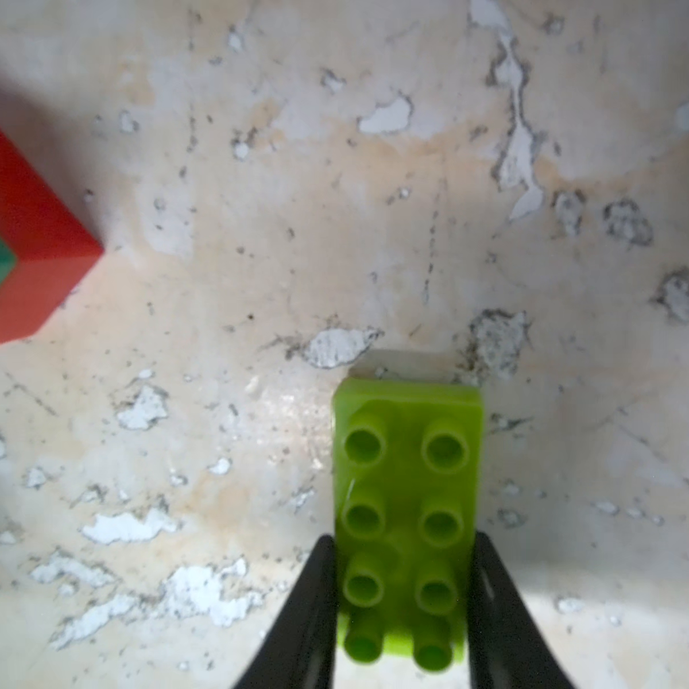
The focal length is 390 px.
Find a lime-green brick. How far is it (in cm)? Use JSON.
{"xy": [406, 443], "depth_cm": 7.8}
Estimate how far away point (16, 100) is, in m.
0.082
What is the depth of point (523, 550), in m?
0.096
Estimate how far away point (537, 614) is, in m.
0.101
